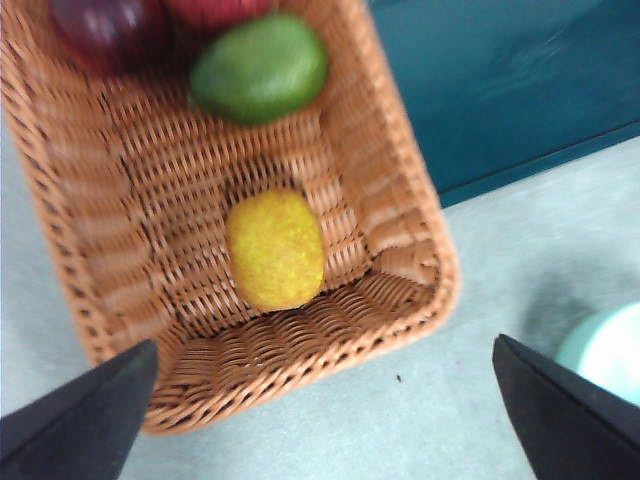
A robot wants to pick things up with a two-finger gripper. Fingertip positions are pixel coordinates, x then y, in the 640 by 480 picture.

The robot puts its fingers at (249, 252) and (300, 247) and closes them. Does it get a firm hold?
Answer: No

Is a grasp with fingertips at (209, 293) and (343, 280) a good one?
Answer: Yes

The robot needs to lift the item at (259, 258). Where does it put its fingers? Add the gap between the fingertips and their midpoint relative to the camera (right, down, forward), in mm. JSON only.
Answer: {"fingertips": [[210, 257], [335, 243]], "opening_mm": 76, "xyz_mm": [-32, 6, 277]}

